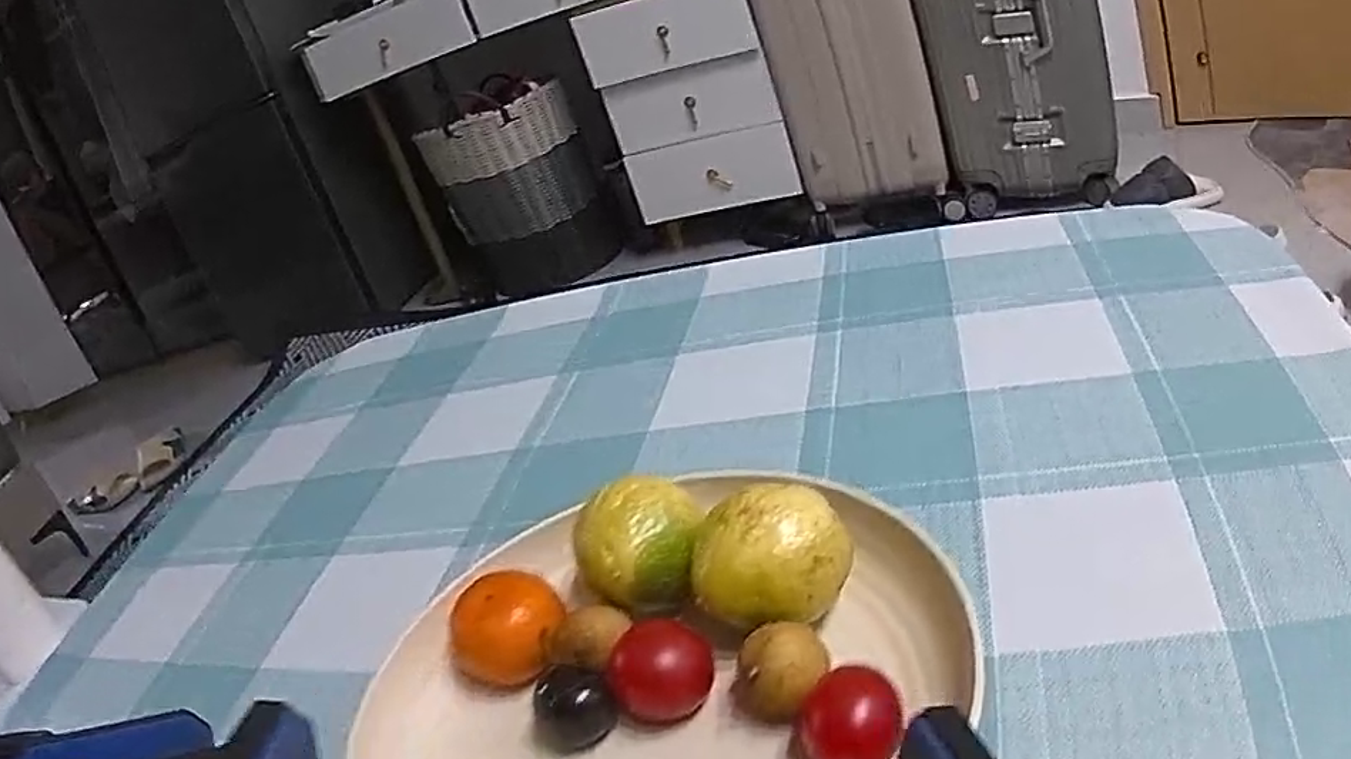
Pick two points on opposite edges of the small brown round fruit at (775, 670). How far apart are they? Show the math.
Real span ≈ 2.9 cm
Edges: (747, 710), (807, 627)
Span in the image = √((807 − 747)² + (710 − 627)²) = 102 px
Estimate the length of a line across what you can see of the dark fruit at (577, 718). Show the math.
Real span ≈ 2.6 cm
Edges: (567, 665), (584, 749)
Span in the image = √((584 − 567)² + (749 − 665)²) = 86 px
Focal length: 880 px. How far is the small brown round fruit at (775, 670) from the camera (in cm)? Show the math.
Distance = focal length × real span ÷ span in the image = 880 × 2.9 ÷ 102 = 25.0 cm
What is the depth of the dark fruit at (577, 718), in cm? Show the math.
Distance = focal length × real span ÷ span in the image = 880 × 2.6 ÷ 86 = 26.6 cm
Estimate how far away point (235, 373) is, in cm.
230.8
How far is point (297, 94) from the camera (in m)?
1.804
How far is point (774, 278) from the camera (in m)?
0.513
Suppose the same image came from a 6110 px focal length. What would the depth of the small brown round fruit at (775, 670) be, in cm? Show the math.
Distance = focal length × real span ÷ span in the image = 6110 × 2.9 ÷ 102 = 173.7 cm
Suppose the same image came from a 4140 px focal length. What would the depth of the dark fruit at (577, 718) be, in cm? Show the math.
Distance = focal length × real span ÷ span in the image = 4140 × 2.6 ÷ 86 = 125.2 cm
